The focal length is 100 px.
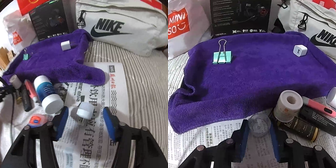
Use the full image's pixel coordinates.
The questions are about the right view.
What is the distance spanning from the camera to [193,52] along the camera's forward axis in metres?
0.19

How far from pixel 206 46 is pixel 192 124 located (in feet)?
0.65

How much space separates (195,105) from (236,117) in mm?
55

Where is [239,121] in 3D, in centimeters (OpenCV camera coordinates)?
(-1.8, 5.1, 12.4)

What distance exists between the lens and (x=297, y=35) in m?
0.27

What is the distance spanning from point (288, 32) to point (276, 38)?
7.4 centimetres

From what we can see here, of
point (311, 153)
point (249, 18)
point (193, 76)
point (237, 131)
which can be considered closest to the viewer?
point (311, 153)

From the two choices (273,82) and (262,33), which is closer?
(273,82)

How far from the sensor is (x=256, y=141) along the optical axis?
10.6 cm

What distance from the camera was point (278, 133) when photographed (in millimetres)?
83

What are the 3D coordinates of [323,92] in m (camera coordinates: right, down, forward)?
(0.133, 0.011, 0.143)

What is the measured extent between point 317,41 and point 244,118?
1.121 feet

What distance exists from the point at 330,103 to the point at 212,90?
0.21m

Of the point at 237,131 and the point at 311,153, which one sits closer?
the point at 311,153

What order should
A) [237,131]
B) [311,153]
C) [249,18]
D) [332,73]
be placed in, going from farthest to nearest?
[249,18]
[332,73]
[237,131]
[311,153]

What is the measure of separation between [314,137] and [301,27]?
1.052ft

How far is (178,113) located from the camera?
9.3cm

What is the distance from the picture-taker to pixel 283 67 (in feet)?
0.65

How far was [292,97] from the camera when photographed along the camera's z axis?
0.10m

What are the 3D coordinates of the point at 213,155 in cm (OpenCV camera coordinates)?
(-3.3, 5.5, 5.8)

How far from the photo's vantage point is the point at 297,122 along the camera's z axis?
0.362 feet

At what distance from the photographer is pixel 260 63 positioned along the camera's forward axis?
0.20 meters

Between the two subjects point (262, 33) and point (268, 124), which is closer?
point (268, 124)
